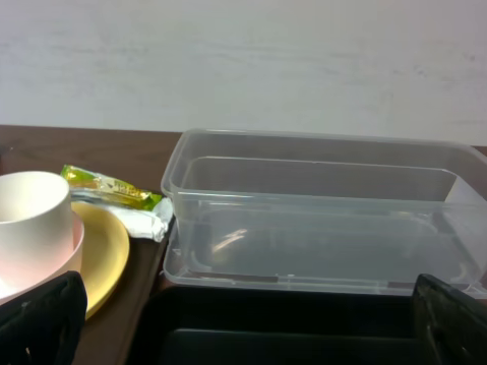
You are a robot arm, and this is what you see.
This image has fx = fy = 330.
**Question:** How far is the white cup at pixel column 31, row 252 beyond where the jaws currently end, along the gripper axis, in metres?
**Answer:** 0.13m.

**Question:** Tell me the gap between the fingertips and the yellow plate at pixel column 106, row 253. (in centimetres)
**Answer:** 26cm.

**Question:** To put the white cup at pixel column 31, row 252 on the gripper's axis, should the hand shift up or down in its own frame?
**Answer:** Down.

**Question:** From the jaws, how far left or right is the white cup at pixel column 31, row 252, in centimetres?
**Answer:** 16cm left.

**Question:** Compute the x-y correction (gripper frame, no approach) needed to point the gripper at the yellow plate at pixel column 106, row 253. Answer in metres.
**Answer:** 0.13m left; 0.12m down.

